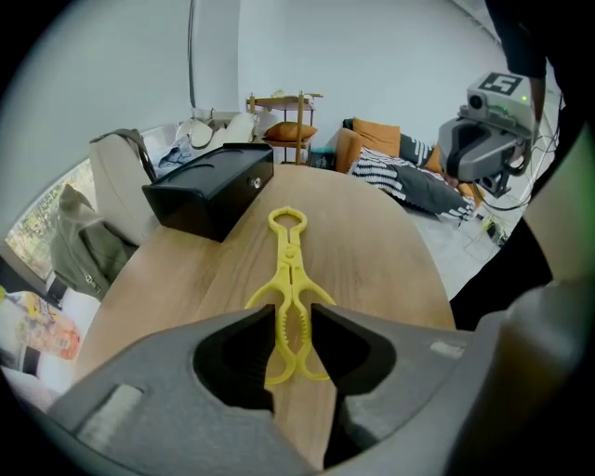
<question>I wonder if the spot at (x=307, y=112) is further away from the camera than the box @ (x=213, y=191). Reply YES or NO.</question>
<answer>YES.</answer>
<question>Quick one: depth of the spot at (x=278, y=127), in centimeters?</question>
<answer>Roughly 75.0 cm from the viewpoint.</answer>
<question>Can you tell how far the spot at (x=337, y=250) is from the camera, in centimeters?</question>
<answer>It's 20.0 cm away.</answer>
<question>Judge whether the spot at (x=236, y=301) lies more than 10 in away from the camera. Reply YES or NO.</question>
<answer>NO.</answer>
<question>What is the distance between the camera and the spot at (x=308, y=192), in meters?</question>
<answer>Roughly 0.308 m.</answer>
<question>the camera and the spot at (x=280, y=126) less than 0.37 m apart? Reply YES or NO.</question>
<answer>NO.</answer>
